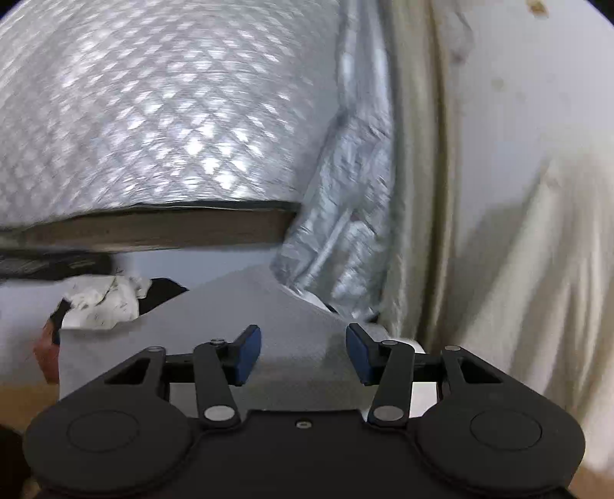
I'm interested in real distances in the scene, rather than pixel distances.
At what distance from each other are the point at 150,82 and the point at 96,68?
180mm

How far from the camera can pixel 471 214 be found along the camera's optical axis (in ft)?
2.834

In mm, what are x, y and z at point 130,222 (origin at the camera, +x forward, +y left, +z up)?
(688, 466, 115)

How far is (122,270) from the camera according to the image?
69.8 cm

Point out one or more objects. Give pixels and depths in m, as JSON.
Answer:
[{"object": "cream curtain", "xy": [537, 249], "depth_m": 0.537}, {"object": "quilted silver cover", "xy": [161, 114], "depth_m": 0.577}]

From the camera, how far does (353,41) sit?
759 mm

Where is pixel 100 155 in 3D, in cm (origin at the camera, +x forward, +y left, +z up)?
(52.7, 47.4, 25.8)

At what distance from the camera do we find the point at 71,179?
0.501 m

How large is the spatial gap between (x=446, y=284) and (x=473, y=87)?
2.598 ft

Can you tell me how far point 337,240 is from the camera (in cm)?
89.0

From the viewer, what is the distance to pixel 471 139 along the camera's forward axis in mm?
823

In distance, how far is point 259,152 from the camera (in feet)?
2.248

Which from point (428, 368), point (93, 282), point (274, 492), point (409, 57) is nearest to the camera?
point (274, 492)

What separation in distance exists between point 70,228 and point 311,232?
72.5 cm

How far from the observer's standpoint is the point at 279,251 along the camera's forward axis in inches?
34.12

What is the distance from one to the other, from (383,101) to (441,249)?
0.535m

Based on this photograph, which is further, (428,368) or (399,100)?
(399,100)

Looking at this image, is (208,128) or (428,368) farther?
(208,128)
